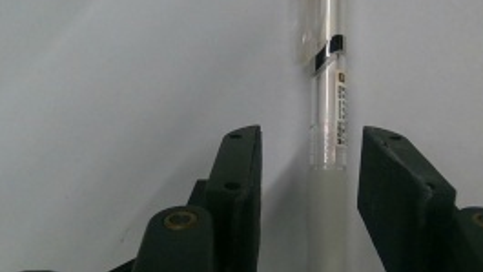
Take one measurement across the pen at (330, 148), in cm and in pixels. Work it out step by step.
Physical span ~ 1.1 cm
Edge pixels: (310, 148), (345, 148)
Span in pixels = 345 - 310 = 35 px
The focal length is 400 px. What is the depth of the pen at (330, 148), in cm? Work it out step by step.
Depth = focal length * physical span / span in pixels = 400 * 1.1 / 35 = 12.6 cm
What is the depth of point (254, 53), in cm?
13.4
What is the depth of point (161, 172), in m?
0.127
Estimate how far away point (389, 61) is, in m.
0.134
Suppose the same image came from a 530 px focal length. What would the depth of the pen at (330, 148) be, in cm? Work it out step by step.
Depth = focal length * physical span / span in pixels = 530 * 1.1 / 35 = 16.7 cm
